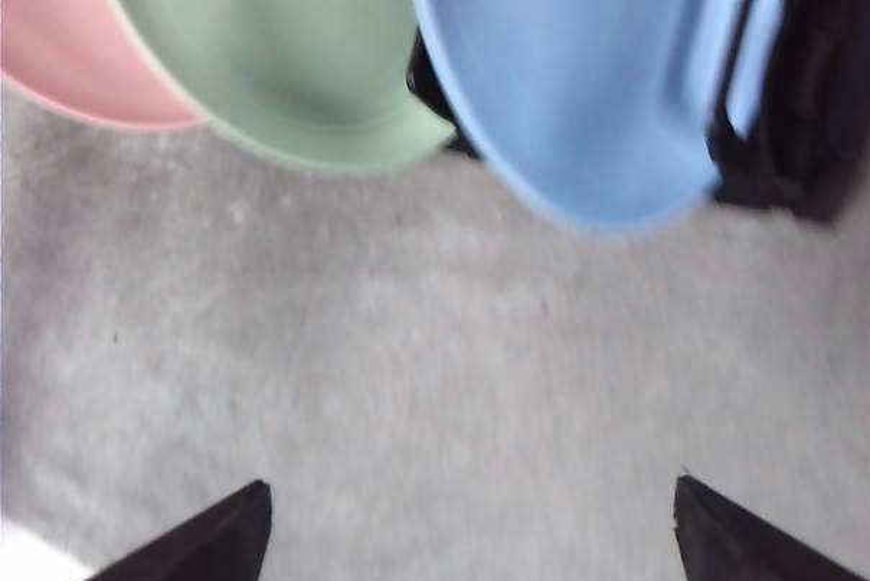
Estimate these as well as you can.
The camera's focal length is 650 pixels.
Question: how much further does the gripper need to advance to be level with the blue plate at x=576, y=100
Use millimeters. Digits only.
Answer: 165

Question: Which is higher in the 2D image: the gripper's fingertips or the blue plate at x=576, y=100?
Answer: the blue plate at x=576, y=100

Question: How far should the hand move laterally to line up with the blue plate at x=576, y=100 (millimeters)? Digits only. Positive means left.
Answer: -40

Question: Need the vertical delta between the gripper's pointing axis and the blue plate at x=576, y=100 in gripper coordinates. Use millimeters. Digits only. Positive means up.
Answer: 69

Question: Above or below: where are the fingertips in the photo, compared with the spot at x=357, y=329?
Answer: below

